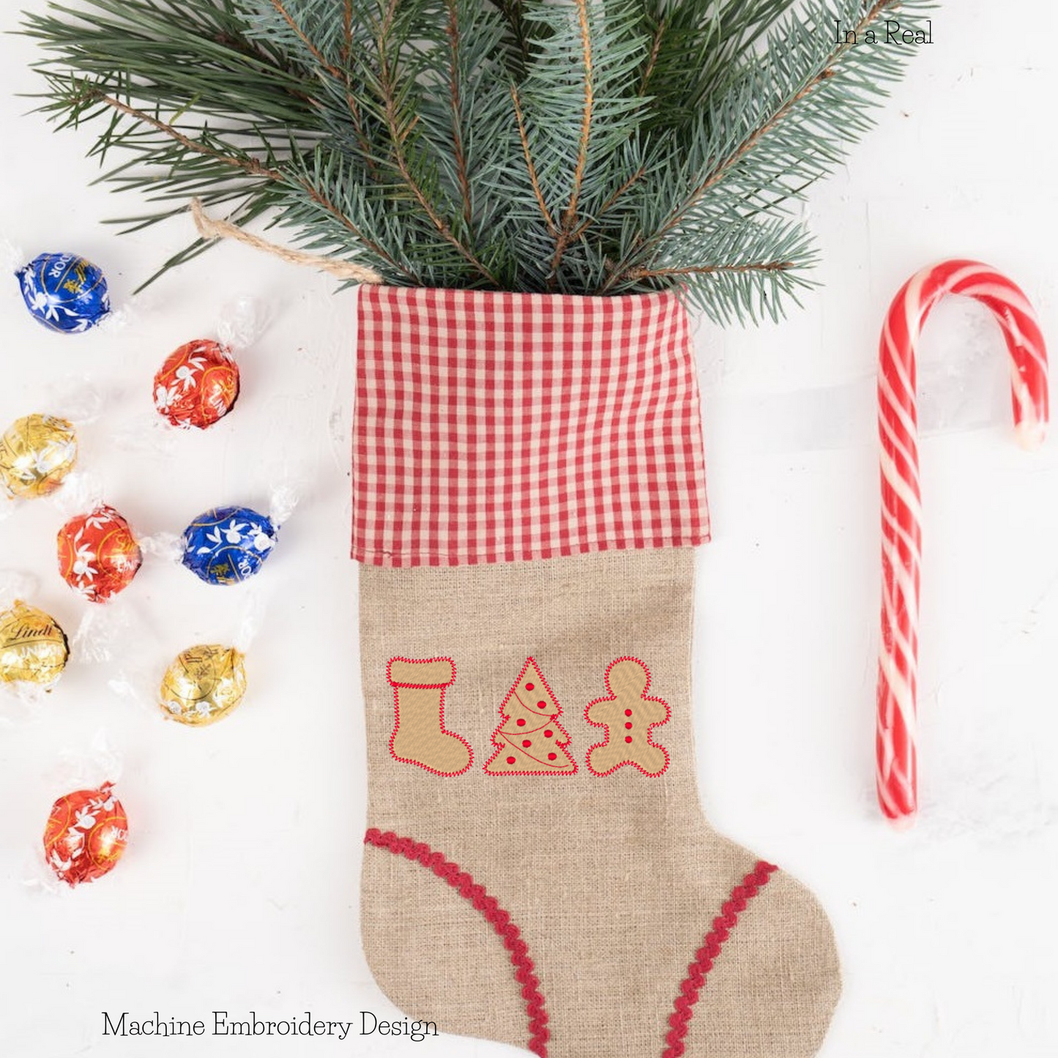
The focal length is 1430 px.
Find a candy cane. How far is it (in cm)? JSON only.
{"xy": [910, 497], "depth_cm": 41.7}
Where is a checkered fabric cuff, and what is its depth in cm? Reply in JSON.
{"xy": [523, 428], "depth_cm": 40.4}
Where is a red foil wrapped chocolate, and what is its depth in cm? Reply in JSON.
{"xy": [99, 553], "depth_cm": 41.6}
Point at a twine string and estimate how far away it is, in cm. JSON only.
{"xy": [277, 251], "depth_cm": 38.4}
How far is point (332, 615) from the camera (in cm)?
43.3
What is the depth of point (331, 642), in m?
0.433
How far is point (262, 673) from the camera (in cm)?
43.3
